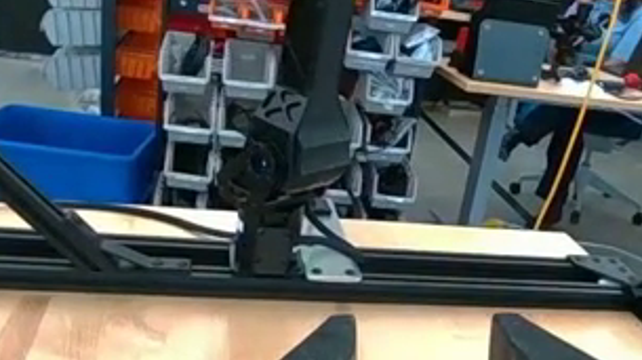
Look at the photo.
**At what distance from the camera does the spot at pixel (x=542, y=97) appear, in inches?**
roughly 85.2 in

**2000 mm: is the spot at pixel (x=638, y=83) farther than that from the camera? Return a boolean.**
true

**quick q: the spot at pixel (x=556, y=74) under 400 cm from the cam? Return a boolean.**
true

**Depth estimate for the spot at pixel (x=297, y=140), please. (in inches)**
roughly 20.8 in

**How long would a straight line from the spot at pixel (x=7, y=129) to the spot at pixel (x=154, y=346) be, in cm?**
roughly 207.1 cm

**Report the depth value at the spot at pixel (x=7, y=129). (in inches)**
roughly 91.9 in

